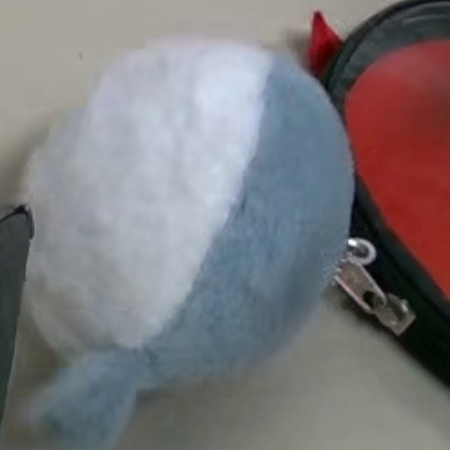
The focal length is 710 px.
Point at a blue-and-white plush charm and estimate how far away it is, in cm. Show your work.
Location: (187, 211)
Endpoints: (188, 39), (188, 381)
Span in the image = 381 - 39 = 342 px
Actual span ≈ 6.2 cm
Depth = focal length * actual span / span in the image = 710 * 6.2 / 342 = 12.9 cm
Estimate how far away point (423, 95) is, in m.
0.230
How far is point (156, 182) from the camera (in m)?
0.123
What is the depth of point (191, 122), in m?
0.126
